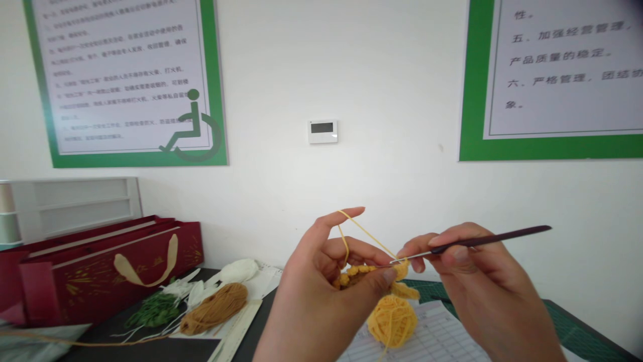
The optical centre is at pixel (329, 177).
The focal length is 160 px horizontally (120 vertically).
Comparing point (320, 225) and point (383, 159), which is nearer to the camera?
point (320, 225)

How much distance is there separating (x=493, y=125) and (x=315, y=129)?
1.472 feet

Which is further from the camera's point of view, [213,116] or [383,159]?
[213,116]

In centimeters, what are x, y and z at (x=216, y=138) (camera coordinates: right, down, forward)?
(-36.0, -16.6, 50.7)

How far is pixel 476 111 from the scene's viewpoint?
1.281 feet

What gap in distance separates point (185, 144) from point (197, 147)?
4.9 cm

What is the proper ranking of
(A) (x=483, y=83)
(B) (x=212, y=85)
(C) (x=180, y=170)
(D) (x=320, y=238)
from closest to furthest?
(D) (x=320, y=238) < (A) (x=483, y=83) < (B) (x=212, y=85) < (C) (x=180, y=170)

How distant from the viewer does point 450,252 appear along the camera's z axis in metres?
0.131

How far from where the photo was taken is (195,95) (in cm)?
49.5

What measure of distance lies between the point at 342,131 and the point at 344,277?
1.412ft

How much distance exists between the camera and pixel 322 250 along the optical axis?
148mm

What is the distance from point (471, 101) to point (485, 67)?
0.322 feet

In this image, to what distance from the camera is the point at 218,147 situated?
0.512 metres

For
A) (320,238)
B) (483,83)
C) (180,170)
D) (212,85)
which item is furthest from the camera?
(180,170)

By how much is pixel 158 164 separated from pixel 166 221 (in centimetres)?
28.2

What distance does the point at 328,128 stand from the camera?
1.488ft

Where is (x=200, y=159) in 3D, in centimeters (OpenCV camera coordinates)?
(-43.1, -8.1, 53.0)

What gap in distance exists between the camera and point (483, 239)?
140 mm

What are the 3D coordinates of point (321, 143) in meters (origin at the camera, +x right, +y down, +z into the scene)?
(-0.023, -0.133, 0.467)

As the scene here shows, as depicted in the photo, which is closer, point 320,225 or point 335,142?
point 320,225

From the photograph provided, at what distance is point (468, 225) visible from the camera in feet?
0.487

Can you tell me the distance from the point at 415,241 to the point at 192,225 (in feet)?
2.394

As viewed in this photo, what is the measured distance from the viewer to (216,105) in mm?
494
